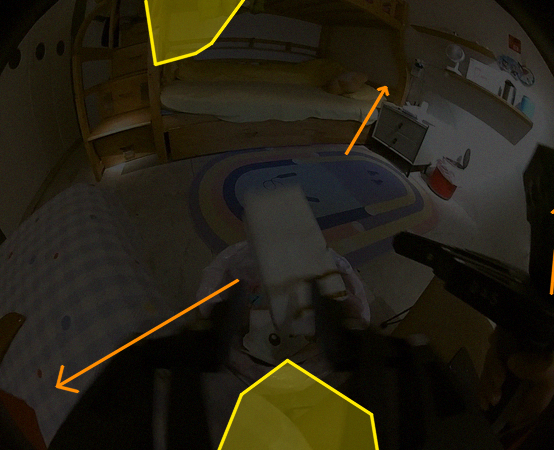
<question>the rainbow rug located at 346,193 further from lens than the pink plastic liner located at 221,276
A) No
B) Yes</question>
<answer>B</answer>
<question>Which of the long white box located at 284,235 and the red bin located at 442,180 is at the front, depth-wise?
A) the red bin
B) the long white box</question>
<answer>B</answer>
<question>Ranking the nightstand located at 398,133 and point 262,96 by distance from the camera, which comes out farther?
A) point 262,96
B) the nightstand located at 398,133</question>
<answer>B</answer>
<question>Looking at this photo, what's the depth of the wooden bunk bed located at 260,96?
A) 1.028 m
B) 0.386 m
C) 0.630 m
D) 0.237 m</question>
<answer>A</answer>
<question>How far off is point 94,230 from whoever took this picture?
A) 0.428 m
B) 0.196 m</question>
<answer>B</answer>
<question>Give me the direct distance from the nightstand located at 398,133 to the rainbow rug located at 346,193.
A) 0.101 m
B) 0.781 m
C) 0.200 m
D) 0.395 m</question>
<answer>B</answer>
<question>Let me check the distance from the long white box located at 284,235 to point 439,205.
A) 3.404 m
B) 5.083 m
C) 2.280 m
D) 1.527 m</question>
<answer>D</answer>
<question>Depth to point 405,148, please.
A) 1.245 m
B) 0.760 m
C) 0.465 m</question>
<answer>A</answer>
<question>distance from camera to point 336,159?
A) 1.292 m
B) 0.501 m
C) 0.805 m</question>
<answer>A</answer>
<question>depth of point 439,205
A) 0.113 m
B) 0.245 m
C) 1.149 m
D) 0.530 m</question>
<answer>C</answer>
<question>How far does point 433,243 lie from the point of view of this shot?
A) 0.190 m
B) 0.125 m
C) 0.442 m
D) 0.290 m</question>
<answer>B</answer>
